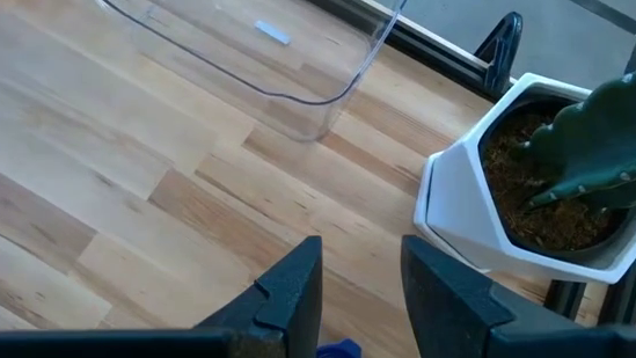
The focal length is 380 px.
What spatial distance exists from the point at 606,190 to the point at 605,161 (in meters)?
0.04

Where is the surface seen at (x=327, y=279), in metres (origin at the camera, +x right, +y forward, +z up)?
(0.009, 0.345, -0.093)

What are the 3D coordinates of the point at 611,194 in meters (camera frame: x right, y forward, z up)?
(0.169, 0.209, -0.009)

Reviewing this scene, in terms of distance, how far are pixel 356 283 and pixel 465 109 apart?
220 millimetres

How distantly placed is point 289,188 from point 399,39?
20.3cm

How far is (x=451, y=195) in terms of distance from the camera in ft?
0.94

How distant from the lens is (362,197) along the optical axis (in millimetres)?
369

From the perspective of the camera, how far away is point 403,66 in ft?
1.35

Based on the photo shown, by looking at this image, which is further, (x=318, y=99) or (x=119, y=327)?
(x=318, y=99)

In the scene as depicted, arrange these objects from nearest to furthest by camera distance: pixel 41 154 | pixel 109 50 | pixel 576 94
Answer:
pixel 576 94
pixel 41 154
pixel 109 50

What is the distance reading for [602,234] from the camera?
0.792 feet

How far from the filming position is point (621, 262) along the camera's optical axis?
0.737 ft

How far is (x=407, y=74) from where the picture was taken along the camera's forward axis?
0.41 metres

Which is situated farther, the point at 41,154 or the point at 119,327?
the point at 41,154

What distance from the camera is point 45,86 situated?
0.37 m

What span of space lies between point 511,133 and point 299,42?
0.25 m

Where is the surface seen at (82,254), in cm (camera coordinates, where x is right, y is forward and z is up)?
(-20.7, 33.4, -6.7)

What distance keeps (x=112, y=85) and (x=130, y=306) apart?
0.21 meters

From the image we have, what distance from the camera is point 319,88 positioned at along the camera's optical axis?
39.7cm

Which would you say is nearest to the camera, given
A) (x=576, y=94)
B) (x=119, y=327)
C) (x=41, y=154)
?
(x=576, y=94)

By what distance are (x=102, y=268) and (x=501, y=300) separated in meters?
0.35

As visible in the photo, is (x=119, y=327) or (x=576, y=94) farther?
(x=119, y=327)

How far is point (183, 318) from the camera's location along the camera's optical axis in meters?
0.33
